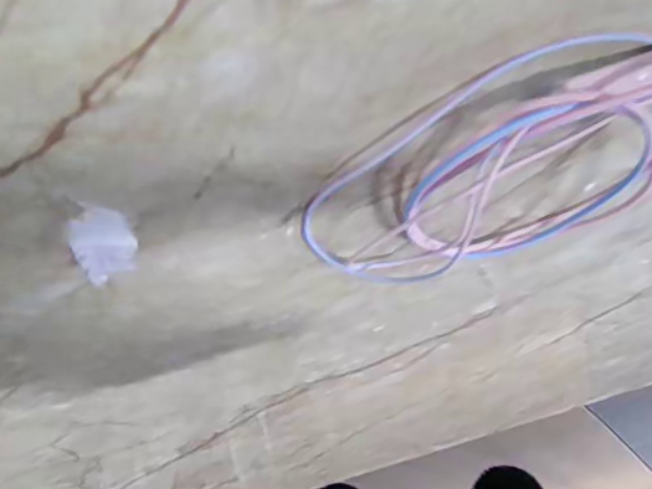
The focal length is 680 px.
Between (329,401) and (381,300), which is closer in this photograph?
(381,300)

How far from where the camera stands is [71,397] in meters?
0.234

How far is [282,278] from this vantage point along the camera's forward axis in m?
0.209

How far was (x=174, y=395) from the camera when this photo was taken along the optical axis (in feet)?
0.852

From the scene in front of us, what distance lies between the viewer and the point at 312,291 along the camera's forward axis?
0.221 m

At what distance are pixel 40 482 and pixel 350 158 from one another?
0.743 ft

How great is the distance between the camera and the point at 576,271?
27.8 cm

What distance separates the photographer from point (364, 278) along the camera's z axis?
0.226 m

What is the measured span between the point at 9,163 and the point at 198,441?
212mm

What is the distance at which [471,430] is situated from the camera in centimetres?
48.7

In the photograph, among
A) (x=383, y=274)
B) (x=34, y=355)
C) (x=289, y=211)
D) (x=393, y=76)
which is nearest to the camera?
(x=393, y=76)

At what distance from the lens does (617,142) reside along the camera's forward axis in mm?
200

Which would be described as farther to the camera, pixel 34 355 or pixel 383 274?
pixel 383 274

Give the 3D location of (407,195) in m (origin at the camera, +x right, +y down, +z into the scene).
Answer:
(0.023, -0.013, 0.191)

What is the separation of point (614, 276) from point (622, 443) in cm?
34.4

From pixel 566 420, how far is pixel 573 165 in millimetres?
432

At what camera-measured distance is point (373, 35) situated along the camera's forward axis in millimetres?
138

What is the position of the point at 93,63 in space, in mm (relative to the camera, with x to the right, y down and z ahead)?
(-41, -31, 124)

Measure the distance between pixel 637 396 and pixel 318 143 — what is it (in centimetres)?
53.7

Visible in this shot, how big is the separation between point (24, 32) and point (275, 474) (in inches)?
14.14

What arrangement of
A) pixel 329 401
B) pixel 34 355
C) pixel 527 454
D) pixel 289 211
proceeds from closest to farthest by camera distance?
pixel 289 211, pixel 34 355, pixel 329 401, pixel 527 454

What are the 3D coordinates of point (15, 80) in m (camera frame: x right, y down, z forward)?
(-0.054, -0.028, 0.121)

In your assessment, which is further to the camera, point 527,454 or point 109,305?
point 527,454
